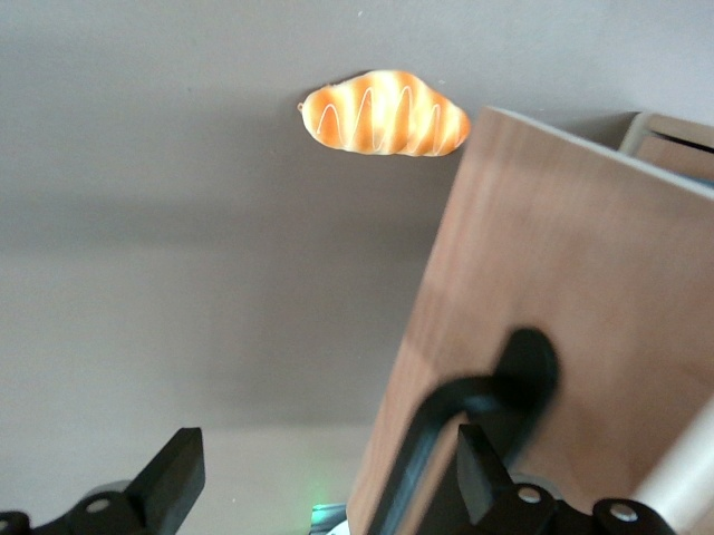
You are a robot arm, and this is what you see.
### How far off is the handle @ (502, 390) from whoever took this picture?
16.3 centimetres

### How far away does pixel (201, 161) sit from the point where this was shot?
33.9 centimetres

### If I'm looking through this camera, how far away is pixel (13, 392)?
41.1 centimetres

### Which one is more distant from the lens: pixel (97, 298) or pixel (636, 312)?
pixel (97, 298)

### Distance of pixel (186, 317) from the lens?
40.7 centimetres

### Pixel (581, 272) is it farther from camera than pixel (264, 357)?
no

